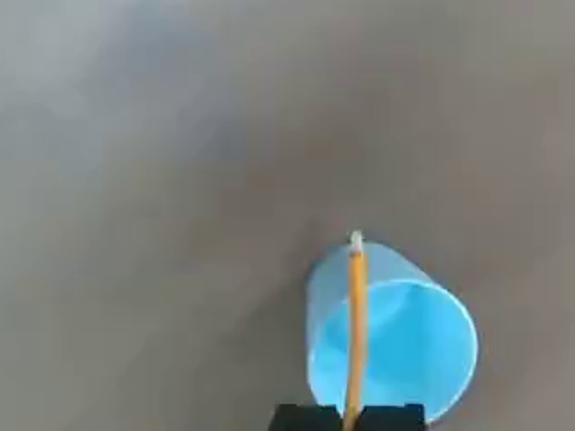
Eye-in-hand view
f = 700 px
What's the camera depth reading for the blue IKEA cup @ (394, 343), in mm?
~364 millimetres
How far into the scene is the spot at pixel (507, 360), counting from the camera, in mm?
~401 millimetres
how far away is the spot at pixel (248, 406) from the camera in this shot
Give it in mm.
~390 millimetres
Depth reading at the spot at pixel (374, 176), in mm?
~360 millimetres
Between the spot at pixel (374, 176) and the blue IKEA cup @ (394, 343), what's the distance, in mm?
~89 millimetres
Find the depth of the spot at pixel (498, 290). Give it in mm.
~387 millimetres
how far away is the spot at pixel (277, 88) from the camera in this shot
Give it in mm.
~342 millimetres
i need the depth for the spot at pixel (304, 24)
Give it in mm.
~334 millimetres
